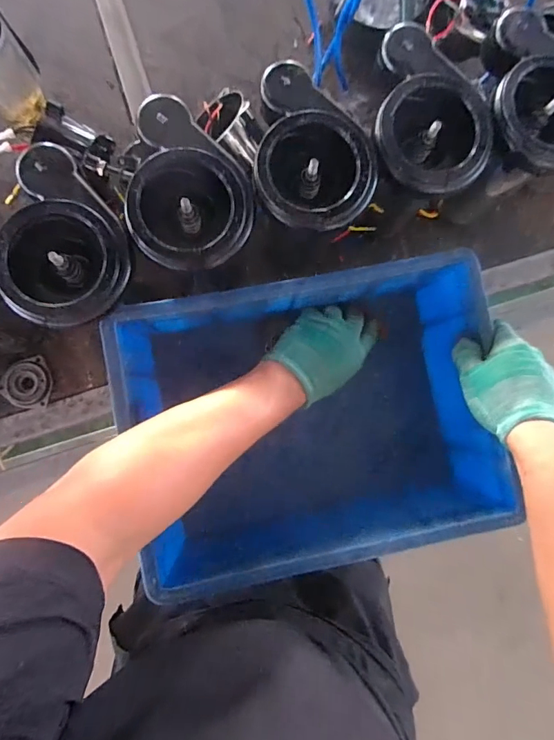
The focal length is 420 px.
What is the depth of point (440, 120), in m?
0.413
